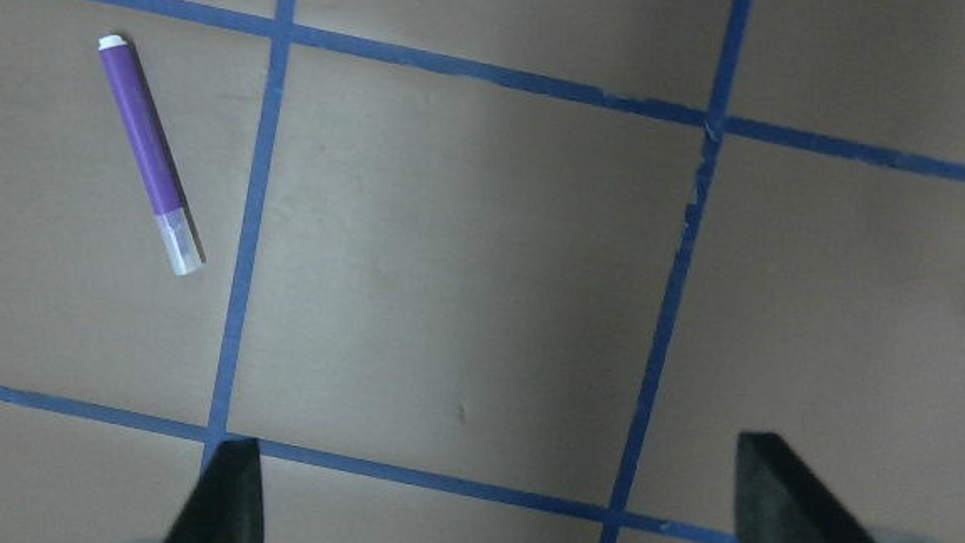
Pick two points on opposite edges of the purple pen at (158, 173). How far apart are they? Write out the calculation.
Actual size ≈ 13.6 cm
Endpoints: (111, 33), (191, 272)
Apparent size = sqrt((191 - 111)^2 + (272 - 33)^2) = 252 px
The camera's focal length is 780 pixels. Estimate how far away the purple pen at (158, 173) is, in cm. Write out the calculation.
Depth = focal length * actual size / apparent size = 780 * 13.6 / 252 = 42.1 cm
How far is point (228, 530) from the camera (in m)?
0.122
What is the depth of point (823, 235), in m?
0.437
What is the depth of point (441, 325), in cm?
44.8
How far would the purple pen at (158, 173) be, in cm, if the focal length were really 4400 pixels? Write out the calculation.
Depth = focal length * actual size / apparent size = 4400 * 13.6 / 252 = 237.5 cm
